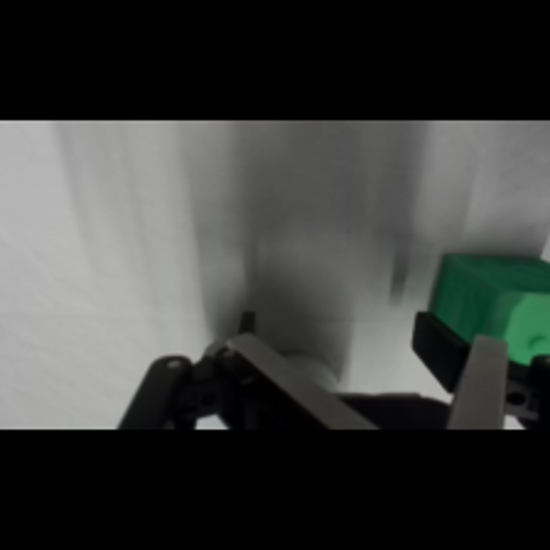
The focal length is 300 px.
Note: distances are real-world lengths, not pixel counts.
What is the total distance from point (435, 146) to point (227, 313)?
15.4 cm

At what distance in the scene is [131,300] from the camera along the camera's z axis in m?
0.200

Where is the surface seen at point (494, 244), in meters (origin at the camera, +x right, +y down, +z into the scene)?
(0.125, -0.020, 0.169)

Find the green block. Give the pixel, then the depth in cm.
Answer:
[497, 308], 13.2 cm

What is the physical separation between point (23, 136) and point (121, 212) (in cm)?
6.5

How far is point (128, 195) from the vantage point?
17.5 cm

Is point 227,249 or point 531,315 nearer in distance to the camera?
point 531,315

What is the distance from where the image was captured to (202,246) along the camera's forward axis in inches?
7.20

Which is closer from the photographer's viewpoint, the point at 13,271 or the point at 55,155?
the point at 55,155

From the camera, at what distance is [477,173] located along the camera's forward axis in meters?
0.157

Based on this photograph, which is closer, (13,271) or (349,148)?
(349,148)

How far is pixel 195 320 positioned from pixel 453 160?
0.588 feet

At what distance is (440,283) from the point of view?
7.01 inches

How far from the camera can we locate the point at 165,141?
0.535 feet

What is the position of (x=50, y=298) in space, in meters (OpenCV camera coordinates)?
(-0.155, 0.014, 0.204)

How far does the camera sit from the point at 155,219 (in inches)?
7.05

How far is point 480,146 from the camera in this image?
0.153 metres

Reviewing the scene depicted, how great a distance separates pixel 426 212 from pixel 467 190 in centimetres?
2.3
